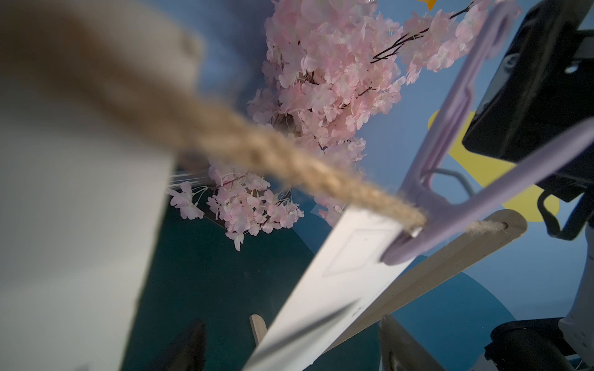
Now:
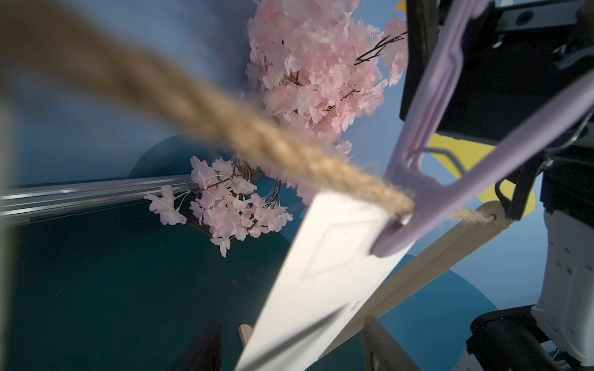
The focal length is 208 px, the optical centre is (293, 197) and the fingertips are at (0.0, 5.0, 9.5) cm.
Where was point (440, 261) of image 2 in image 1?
[448, 266]
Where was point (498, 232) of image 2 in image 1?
[509, 241]
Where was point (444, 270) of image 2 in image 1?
[453, 274]
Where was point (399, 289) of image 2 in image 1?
[408, 290]
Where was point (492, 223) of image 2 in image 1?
[502, 232]
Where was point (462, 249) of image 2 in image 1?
[471, 255]
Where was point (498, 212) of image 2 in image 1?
[511, 220]
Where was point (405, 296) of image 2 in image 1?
[413, 298]
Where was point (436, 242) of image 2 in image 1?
[445, 247]
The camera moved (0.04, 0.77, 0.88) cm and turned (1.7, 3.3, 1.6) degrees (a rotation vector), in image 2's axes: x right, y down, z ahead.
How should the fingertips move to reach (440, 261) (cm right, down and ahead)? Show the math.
Match in image 1: (448, 266)
Lens distortion: small
Without the rotation = (448, 266) rotated by (-1.7, -3.3, -1.6) degrees = (433, 266)
Disparity in x = 433 - 440 = -7 px, too small to triangulate
Estimated depth ≈ 21.9 cm
Right of the camera ≈ 15.4 cm
Down from the camera ≈ 6.3 cm
Offset = (right, down, depth) - fingertips = (15.4, 6.3, 21.9) - (0.0, 5.0, 9.5) = (15.4, 1.3, 12.4) cm
Between the fingers? no
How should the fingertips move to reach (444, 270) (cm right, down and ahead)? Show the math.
Match in image 1: (453, 274)
Lens distortion: small
Without the rotation = (453, 274) rotated by (-1.7, -3.3, -1.6) degrees = (438, 274)
Disparity in x = 438 - 444 = -6 px, too small to triangulate
Estimated depth ≈ 21.8 cm
Right of the camera ≈ 15.8 cm
Down from the camera ≈ 7.1 cm
Offset = (right, down, depth) - fingertips = (15.8, 7.1, 21.8) - (0.0, 5.0, 9.5) = (15.8, 2.1, 12.3) cm
Between the fingers? no
